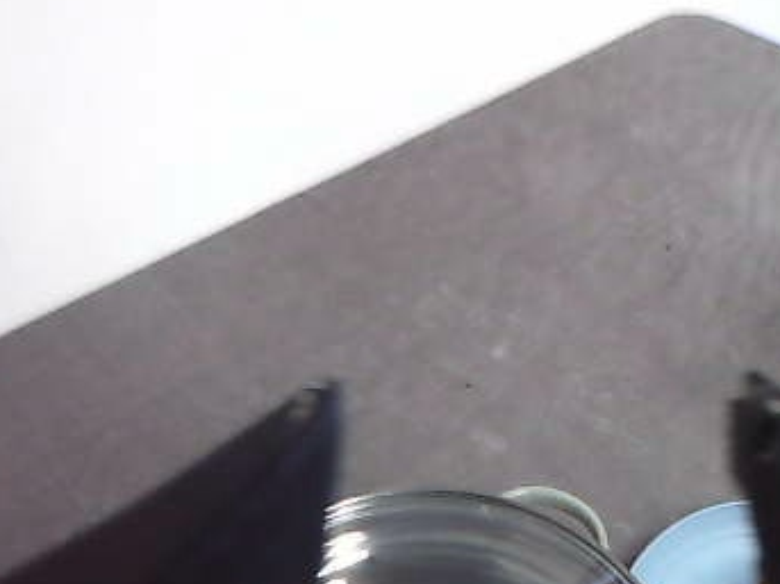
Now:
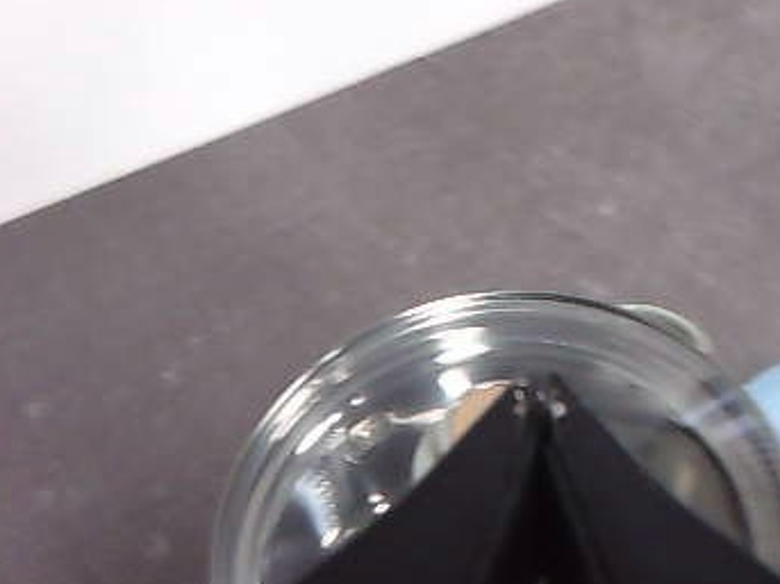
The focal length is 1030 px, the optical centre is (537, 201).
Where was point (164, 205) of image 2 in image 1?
[29, 376]
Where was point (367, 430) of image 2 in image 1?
out of view
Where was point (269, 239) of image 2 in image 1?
[144, 409]
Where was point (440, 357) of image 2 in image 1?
[323, 568]
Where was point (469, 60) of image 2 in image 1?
[354, 194]
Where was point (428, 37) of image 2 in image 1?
[310, 172]
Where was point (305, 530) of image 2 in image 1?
out of view
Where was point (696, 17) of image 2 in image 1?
[581, 137]
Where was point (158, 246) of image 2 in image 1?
[21, 425]
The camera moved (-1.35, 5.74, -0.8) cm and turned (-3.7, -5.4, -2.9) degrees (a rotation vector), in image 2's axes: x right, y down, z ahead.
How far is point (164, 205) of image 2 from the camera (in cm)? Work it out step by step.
Match in image 1: (29, 376)
Lens distortion: small
With the camera's turn undone = (29, 376) rotated by (3.7, 5.4, 2.9) degrees = (142, 280)
Disparity in y = 280 - 205 = 75 px
Pixels from centre = 280 - 201 = 79 px
Depth = (focal length * move down - pixels from centre * move ahead) / disparity = (1030 * 5.74 - 79 * (-0.8)) / 75 = (5912.2 - (-63.2)) / 75 = 5975.4 / 75 = 79.7 cm
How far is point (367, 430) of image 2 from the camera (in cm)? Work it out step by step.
Match in image 1: out of view, so can't triangulate
Depth ≈ 47.0 cm
